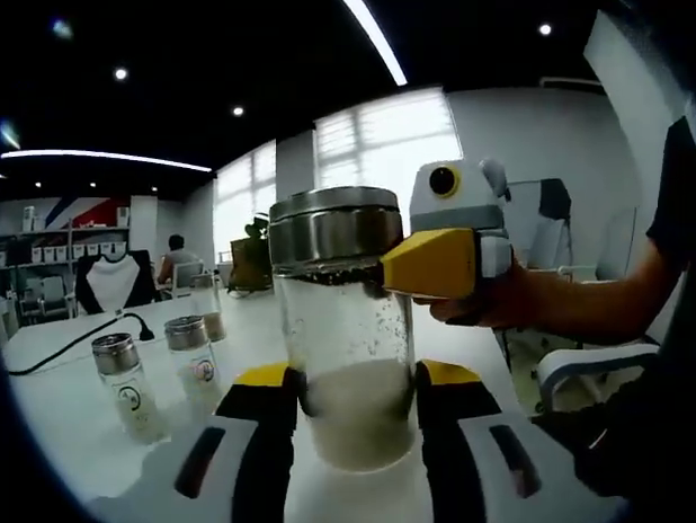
Depth of the spot at pixel column 508, row 169 from the viewer? (in millimetres) Answer in JSON.

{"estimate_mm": 1781}

Is the spot at pixel column 238, row 177 in front of the spot at pixel column 354, row 249, as seen from the camera? Answer in JSON.

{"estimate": false}

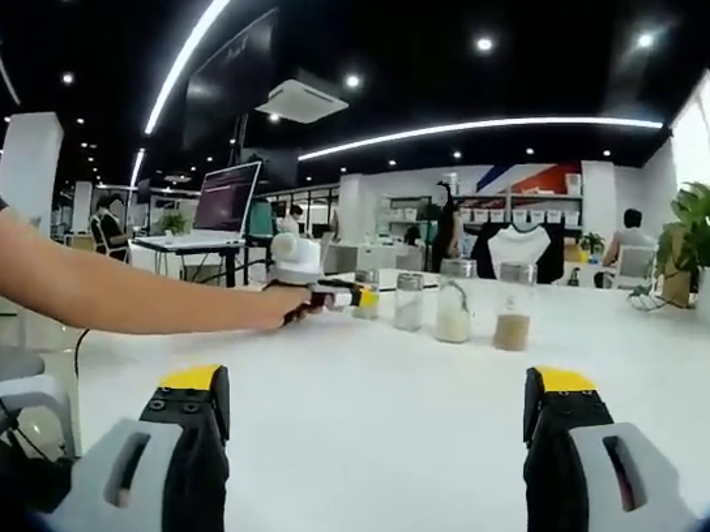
Depth of the spot at pixel column 576, row 264 from the viewer? (in millimetres) Answer in JSON.

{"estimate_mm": 1979}

Is the spot at pixel column 362, row 221 in front of the spot at pixel column 185, row 80, as seen from the camera? Answer in JSON.

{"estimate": false}

